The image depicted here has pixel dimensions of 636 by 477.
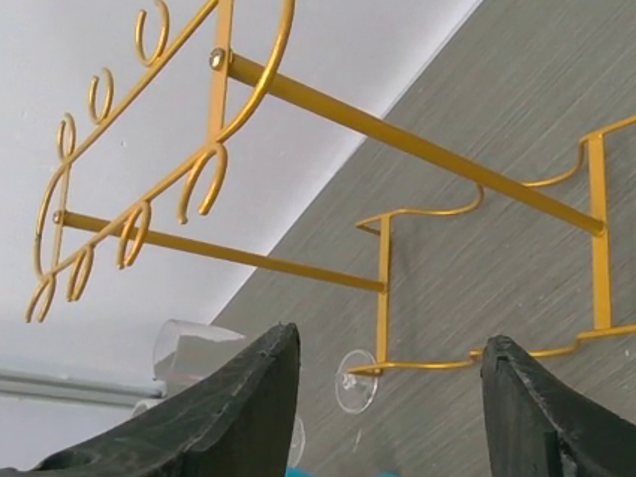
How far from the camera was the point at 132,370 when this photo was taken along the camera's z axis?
3.577 ft

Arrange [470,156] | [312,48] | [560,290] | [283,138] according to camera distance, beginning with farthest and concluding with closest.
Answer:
[283,138] → [312,48] → [470,156] → [560,290]

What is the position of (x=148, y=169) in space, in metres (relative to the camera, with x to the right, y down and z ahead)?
(-0.197, -0.081, 0.808)

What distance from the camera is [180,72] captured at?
72.1cm

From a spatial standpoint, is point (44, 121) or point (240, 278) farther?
point (240, 278)

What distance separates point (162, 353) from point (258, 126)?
323 millimetres

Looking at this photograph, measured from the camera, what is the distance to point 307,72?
74.5 cm

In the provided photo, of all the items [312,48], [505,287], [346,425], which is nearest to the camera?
[505,287]

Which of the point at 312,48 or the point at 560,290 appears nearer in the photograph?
the point at 560,290

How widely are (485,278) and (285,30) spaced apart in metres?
0.379

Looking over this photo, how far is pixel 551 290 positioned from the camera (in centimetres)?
50.2

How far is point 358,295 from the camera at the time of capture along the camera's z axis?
2.355 ft

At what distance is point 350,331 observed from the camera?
0.710 meters

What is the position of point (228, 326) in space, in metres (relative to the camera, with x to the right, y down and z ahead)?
(-0.128, 0.130, 0.965)

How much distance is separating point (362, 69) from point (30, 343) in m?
0.633

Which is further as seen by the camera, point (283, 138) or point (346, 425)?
point (283, 138)

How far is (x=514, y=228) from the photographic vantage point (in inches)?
21.76

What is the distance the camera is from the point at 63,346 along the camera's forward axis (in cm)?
101.5

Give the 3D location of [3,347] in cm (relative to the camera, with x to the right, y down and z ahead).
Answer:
(-45.1, 16.0, 99.2)

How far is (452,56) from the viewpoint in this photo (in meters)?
0.692

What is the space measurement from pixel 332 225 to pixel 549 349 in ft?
1.204

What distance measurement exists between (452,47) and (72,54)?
38.8 cm

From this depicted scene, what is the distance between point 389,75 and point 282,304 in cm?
31.7
